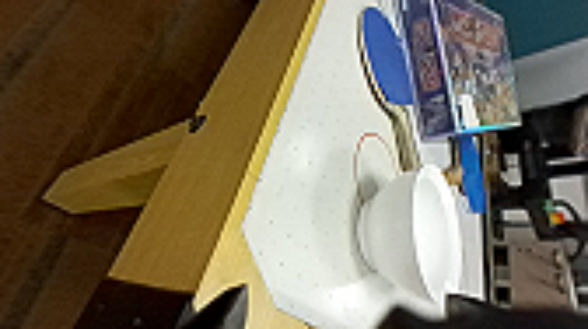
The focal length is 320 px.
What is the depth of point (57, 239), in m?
0.787
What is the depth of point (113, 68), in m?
0.966
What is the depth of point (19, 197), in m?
0.746
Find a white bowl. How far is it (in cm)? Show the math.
Location: (407, 232)
Endpoints: (398, 178), (422, 295)
Size in pixels = √((422 - 398)² + (295 - 178)²) = 119 px
True size ≈ 11.6 cm
Distance = focal length × true size / size in pixels = 320 × 11.6 / 119 = 31.2 cm
